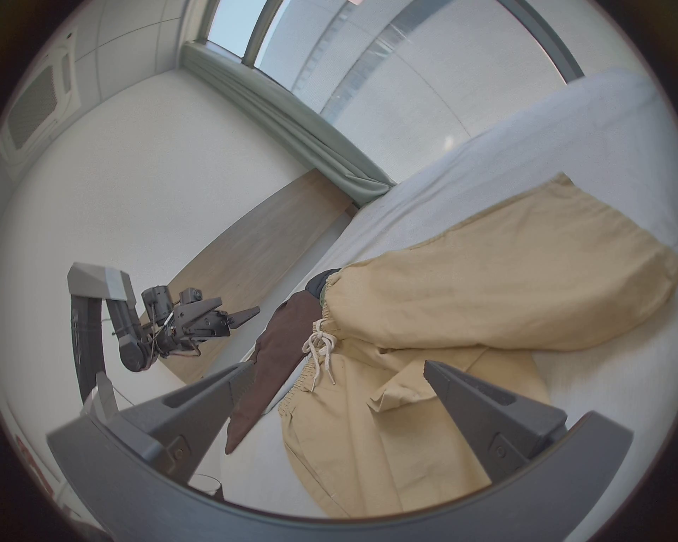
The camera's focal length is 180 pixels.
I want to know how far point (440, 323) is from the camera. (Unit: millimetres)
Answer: 122 mm, roughly.
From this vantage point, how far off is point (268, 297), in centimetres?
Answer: Close to 86.1 cm.
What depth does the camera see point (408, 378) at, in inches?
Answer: Depth: 5.0 in.
